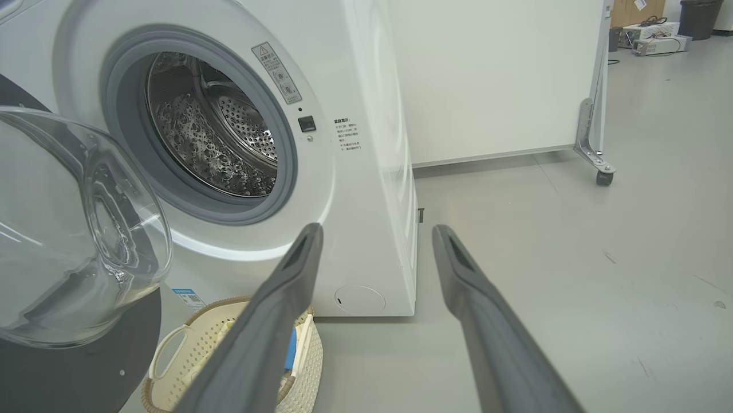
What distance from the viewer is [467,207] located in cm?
86.8

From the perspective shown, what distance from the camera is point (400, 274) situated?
501mm

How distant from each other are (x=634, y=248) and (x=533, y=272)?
0.23 metres

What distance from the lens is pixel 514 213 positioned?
2.628 feet

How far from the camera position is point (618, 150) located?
936 millimetres

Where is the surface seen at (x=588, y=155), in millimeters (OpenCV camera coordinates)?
(700, -155, 861)

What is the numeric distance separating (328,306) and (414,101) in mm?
655

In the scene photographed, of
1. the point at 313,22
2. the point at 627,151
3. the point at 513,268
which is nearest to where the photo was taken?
the point at 313,22

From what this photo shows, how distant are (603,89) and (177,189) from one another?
1.16 meters

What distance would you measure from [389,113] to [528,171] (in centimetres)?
69.9

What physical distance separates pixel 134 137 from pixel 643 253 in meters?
1.02

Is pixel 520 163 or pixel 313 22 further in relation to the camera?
pixel 520 163

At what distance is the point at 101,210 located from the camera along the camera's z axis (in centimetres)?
28.4

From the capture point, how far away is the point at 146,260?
309 millimetres

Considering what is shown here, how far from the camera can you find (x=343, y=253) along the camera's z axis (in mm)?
489

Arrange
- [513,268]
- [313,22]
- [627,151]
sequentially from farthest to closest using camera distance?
[627,151]
[513,268]
[313,22]

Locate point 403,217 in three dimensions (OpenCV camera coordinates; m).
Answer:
(0.078, 0.024, 0.551)

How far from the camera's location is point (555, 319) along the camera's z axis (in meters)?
0.52

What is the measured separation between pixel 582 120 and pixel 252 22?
3.230 feet

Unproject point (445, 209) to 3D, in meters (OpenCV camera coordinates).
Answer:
(0.259, 0.015, 0.888)

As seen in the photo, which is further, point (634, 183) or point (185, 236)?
point (634, 183)

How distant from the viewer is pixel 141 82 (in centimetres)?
43.5

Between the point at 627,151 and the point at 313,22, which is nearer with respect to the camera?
the point at 313,22
